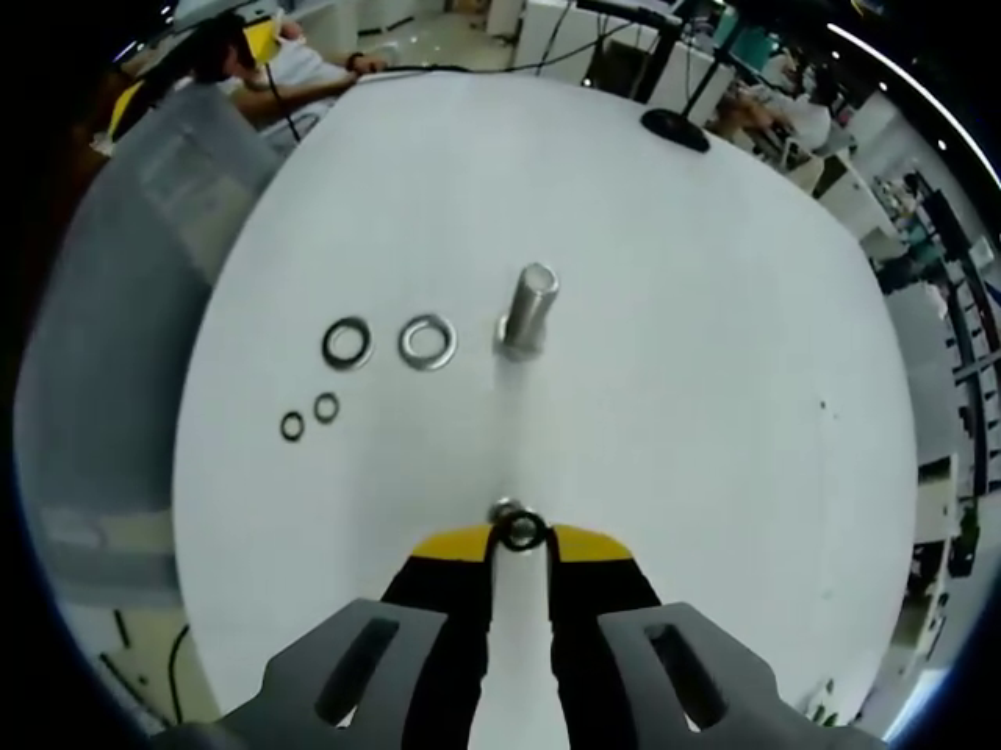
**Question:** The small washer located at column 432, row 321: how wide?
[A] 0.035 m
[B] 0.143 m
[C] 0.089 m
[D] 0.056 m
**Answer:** [A]

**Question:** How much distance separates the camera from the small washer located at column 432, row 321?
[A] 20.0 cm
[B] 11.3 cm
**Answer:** [A]

